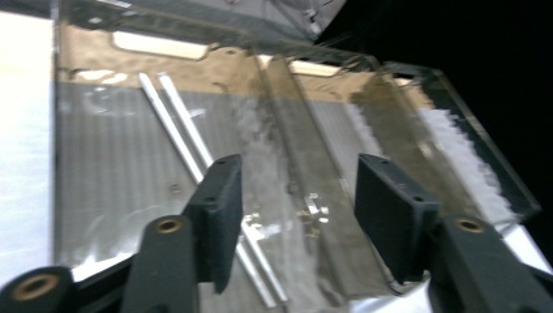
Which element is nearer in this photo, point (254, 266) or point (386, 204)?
point (386, 204)

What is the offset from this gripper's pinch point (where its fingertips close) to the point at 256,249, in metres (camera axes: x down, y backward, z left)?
(0.074, -0.135, 0.027)

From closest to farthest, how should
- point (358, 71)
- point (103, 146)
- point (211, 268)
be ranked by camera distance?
point (211, 268)
point (103, 146)
point (358, 71)

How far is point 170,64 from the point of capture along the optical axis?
28.5cm

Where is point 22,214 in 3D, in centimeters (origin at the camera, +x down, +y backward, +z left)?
(3.8, -18.7, 16.9)

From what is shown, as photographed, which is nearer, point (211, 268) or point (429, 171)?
point (211, 268)

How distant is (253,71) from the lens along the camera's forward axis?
10.73 inches

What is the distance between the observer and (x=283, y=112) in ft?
0.982

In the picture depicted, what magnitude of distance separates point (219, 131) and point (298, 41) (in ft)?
5.171

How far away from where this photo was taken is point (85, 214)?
7.95 inches

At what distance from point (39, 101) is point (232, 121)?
16.6 centimetres

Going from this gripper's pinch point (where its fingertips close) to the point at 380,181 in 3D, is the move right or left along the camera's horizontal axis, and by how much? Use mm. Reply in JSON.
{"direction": "right", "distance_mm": 20}

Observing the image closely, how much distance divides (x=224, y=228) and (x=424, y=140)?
1.153ft

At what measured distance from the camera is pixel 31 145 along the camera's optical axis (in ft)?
0.688

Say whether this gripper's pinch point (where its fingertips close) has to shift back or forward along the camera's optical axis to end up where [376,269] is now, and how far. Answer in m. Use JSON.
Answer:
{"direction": "forward", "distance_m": 0.099}

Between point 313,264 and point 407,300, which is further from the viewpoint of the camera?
point 407,300

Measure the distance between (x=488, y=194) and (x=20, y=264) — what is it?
556 mm

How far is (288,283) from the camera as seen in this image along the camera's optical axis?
23.4 centimetres

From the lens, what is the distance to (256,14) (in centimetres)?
162.4

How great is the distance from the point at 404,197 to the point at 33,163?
248 mm

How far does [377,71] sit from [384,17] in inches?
43.73

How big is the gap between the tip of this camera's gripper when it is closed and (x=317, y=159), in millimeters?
150

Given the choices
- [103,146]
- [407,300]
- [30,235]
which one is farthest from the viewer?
[407,300]

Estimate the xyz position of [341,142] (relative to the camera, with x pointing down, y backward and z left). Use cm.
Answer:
(-1.9, -38.0, -8.7)

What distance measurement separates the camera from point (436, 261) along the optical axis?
6.6 cm

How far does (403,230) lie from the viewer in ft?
0.233

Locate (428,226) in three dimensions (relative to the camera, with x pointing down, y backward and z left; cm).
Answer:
(1.7, -6.8, -3.7)
